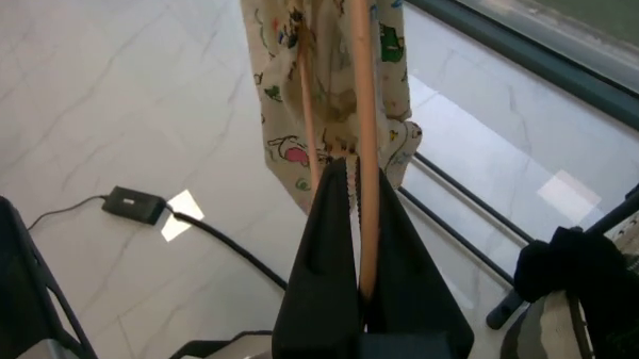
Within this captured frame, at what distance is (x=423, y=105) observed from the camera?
4.373ft

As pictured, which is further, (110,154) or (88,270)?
(110,154)

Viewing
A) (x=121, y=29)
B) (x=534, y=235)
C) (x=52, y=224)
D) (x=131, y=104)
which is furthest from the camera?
(x=121, y=29)

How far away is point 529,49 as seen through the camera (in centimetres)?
133.3

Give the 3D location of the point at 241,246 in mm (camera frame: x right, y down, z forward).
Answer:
(-253, 217, 1119)

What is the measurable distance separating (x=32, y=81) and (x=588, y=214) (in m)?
2.334

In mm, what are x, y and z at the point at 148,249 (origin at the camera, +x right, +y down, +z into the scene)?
(-569, 234, 1145)

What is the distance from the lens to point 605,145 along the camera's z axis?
1.152 meters

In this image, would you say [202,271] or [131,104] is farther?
[131,104]

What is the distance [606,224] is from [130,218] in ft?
4.327

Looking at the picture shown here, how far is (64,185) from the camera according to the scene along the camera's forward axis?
1290 mm

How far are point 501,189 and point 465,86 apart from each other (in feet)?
1.501

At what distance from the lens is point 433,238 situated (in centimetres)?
107.5

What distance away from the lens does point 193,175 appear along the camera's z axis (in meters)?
1.269

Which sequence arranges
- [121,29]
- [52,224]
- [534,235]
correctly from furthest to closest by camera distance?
[121,29], [52,224], [534,235]

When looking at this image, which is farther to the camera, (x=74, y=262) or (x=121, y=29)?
(x=121, y=29)

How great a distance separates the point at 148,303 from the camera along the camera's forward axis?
1061mm

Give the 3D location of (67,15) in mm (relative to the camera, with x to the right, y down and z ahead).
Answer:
(-1380, -900, 1856)

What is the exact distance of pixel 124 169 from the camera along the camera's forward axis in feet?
4.276

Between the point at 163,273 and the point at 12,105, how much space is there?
1.172 metres

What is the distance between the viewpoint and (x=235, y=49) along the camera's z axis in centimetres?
158.7

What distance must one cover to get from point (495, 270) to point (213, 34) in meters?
1.554

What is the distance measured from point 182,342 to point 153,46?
53.46 inches
